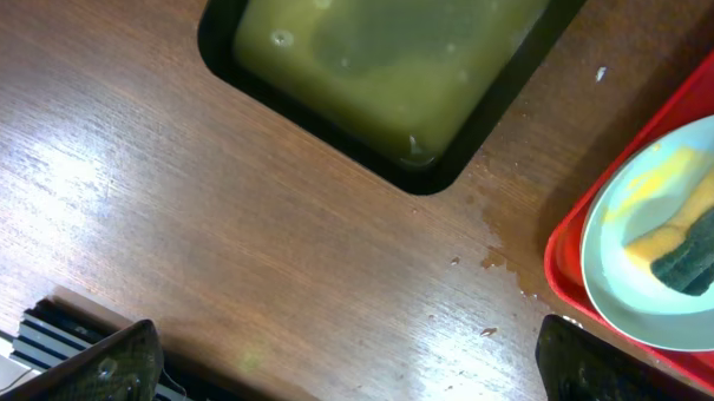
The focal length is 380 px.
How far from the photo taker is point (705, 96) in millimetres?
262

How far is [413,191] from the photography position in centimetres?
26.0

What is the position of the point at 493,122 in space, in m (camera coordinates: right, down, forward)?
(0.085, -0.049, 0.238)

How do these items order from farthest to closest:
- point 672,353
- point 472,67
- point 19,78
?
1. point 672,353
2. point 19,78
3. point 472,67

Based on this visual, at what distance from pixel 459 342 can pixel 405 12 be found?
0.27 m

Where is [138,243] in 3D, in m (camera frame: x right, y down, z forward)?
(-0.188, 0.037, 0.325)

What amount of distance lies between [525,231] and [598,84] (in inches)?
4.60

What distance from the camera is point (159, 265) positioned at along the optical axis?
1.084 feet

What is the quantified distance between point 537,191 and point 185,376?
0.35m

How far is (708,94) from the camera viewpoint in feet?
0.86

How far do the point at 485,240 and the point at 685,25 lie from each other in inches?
7.57

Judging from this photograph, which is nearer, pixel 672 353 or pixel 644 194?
pixel 644 194

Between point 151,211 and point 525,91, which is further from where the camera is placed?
point 151,211

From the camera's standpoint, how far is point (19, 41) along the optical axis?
0.28m

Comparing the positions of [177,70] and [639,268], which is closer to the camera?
[177,70]

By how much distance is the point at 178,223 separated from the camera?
0.32m

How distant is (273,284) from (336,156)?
0.13 m

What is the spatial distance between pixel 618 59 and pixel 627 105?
0.03 meters

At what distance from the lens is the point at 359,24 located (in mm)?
261

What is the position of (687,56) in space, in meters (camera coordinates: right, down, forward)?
(0.221, -0.097, 0.258)

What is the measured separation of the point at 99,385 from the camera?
0.07m

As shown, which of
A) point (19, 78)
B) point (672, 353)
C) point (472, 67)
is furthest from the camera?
point (672, 353)

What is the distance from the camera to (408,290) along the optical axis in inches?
12.79
